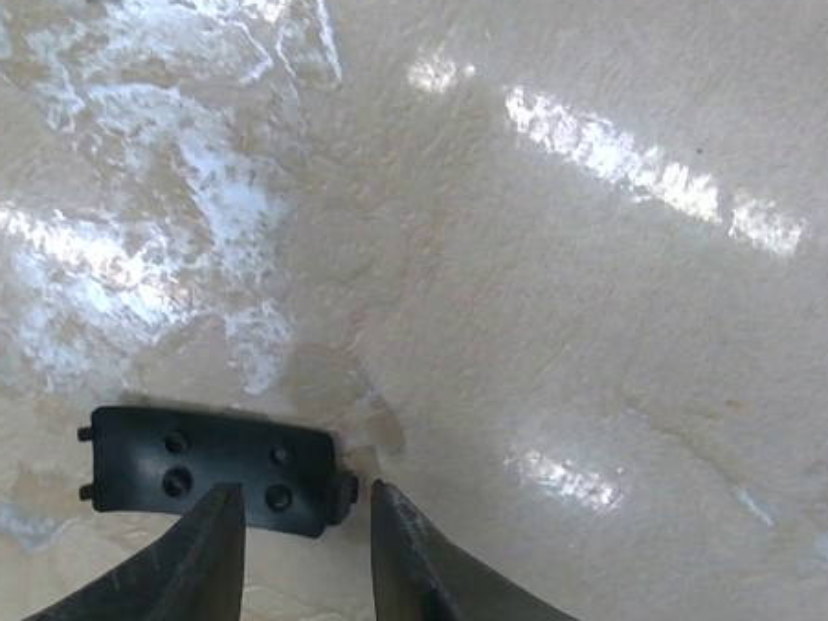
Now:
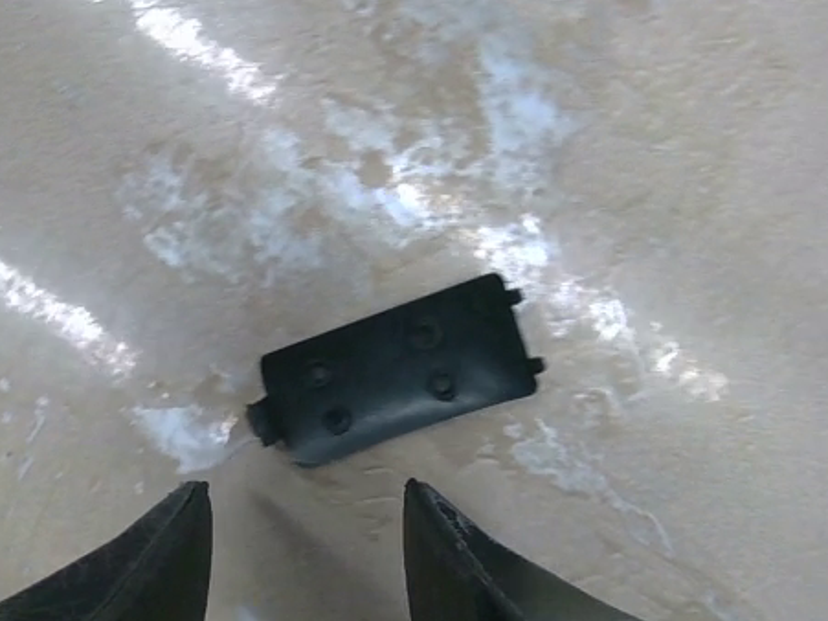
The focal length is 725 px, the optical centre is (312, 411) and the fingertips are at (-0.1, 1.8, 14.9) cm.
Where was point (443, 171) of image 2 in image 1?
[175, 268]
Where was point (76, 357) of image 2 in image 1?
out of view
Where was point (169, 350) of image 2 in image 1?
out of view
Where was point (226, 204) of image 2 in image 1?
out of view
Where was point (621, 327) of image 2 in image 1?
[374, 390]
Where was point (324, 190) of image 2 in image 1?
[74, 299]
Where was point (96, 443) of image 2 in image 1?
out of view
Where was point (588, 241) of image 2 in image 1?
[324, 314]
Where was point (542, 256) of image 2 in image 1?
[284, 334]
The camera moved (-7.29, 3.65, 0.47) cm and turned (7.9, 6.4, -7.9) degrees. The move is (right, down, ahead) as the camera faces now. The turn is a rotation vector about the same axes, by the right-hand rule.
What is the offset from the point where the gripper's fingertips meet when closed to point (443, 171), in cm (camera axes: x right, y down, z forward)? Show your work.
Match in image 1: (175, 268)
Lens distortion: small
Corrected for the turn = (175, 268) rotated by (-7.9, -6.4, 7.9) degrees = (107, 344)
Parallax in x = 107 - 443 = -336 px
Pixels from centre = 107 - 312 = -205 px
Depth = (focal length * move right - pixels from centre * move ahead) / parallax = (725 * (-7.29) - (-205) * 0.47) / (-336) = (-5285.25 - (-96.35)) / (-336) = -5188.9 / (-336) = 15.4 cm
Right of the camera = (x - centre x) * depth / focal length = (443 - 312) * 15.4 / 725 = 2.8 cm
Down from the camera = (y - centre y) * depth / focal length = (171 - 411) * 15.4 / 725 = -5.1 cm
From the fingertips = (right, down, depth) - fingertips = (2.8, -5.1, 15.4) - (-0.1, 1.8, 14.9) = (2.9, -6.9, 0.5) cm
Between the fingers? no
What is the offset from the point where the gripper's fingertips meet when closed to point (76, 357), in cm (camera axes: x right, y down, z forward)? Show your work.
Match in image 1: out of view, so can't triangulate
Depth ~ 16.8 cm
Right of the camera = (x - centre x) * depth / focal length = (76 - 312) * 16.8 / 725 = -5.5 cm
Down from the camera = (y - centre y) * depth / focal length = (357 - 411) * 16.8 / 725 = -1.3 cm
From the fingertips = (right, down, depth) - fingertips = (-5.5, -1.3, 16.8) - (-0.1, 1.8, 14.9) = (-5.4, -3.1, 1.9) cm
Between the fingers? no
